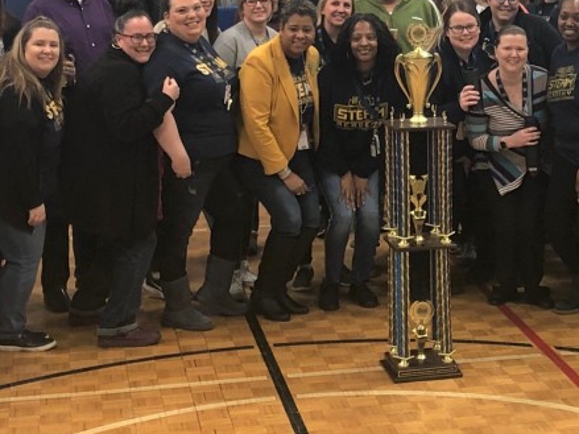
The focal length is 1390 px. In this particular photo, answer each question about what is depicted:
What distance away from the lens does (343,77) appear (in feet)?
21.8

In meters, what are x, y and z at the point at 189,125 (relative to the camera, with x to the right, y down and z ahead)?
(-0.45, -0.41, 6.40)

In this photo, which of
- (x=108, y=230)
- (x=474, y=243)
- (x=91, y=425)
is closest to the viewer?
(x=91, y=425)

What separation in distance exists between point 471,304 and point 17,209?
229 cm

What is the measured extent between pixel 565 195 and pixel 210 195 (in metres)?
1.71

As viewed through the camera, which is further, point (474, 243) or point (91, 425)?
point (474, 243)

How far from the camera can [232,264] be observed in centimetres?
682

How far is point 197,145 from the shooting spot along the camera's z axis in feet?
21.0

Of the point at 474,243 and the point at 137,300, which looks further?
the point at 474,243

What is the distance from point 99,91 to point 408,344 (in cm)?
171

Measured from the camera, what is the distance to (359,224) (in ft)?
22.7

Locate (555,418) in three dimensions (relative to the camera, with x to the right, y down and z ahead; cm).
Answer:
(98, 75, 506)

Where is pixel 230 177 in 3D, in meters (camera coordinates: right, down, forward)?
(-0.28, -0.19, 6.68)

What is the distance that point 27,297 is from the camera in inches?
251

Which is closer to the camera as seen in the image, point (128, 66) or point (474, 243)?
point (128, 66)

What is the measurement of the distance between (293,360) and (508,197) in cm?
146

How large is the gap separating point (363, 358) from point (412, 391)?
551 millimetres

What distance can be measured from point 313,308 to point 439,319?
1397 mm

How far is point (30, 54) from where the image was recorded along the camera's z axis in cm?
591

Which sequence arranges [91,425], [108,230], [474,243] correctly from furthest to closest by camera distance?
[474,243], [108,230], [91,425]

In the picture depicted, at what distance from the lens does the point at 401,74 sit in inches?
240

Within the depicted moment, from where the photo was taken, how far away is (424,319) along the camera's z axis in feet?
18.8

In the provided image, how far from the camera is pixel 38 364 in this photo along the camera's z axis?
6171 millimetres
